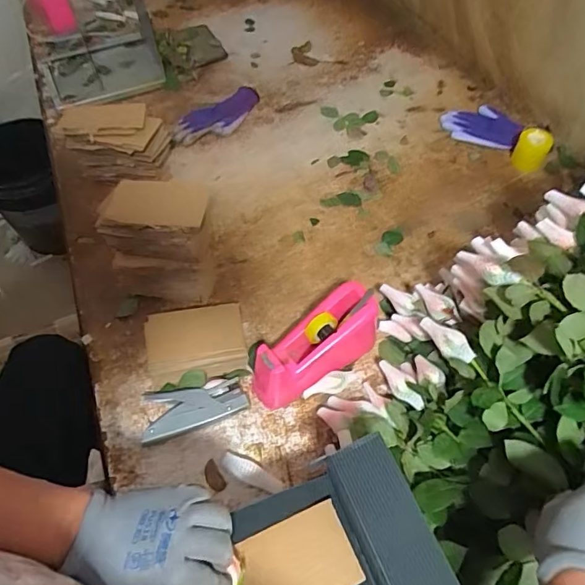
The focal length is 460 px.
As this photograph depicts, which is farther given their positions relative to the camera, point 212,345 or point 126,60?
point 126,60

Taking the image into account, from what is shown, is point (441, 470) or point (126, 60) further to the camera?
point (126, 60)

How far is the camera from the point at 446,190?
0.90 meters

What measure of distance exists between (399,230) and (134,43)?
2.516 ft

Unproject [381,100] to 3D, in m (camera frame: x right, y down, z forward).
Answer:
(0.200, -0.430, 1.036)

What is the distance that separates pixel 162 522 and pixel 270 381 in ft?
0.89

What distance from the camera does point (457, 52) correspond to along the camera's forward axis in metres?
1.13

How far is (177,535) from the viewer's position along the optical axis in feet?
1.25

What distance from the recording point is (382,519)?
1.460 ft

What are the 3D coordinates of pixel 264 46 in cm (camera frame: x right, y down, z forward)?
(-7.5, -65.6, 123.1)

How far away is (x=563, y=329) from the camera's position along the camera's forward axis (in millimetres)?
456

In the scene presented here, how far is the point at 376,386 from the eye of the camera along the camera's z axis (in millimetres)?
689

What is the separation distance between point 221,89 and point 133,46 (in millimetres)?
241

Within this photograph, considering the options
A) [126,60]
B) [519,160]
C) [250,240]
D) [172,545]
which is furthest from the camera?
[126,60]

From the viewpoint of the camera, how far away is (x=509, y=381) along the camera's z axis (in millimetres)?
525

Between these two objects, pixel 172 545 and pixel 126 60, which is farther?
pixel 126 60

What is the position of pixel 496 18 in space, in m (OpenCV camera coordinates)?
(0.469, -0.628, 1.061)

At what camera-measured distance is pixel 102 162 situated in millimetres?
844

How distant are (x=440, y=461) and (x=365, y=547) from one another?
0.18 metres

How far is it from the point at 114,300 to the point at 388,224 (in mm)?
500

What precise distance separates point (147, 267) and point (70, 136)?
306mm

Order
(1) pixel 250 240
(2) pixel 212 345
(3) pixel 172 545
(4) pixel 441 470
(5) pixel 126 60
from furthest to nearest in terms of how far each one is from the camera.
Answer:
1. (5) pixel 126 60
2. (1) pixel 250 240
3. (2) pixel 212 345
4. (4) pixel 441 470
5. (3) pixel 172 545

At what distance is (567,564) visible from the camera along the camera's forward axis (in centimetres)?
33.4
